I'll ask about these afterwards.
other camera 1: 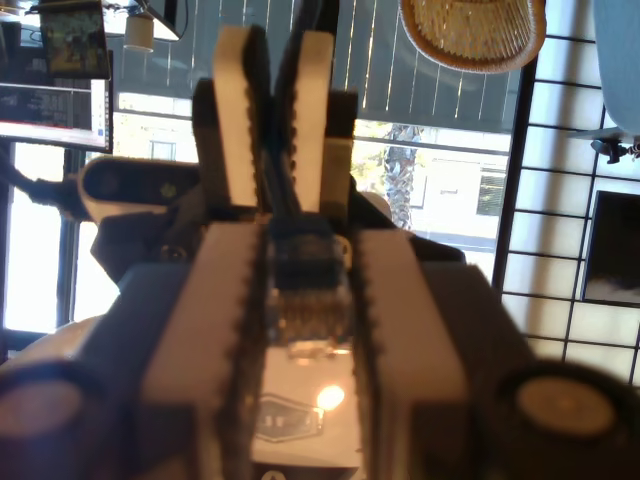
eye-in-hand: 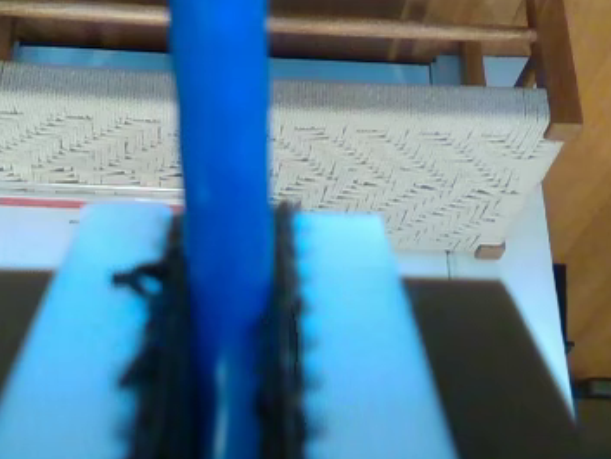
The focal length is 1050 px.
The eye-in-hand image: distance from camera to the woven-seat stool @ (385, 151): 1.53 m
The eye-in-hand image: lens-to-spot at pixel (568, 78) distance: 1.53 m
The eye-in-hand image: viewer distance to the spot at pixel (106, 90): 1.33 m
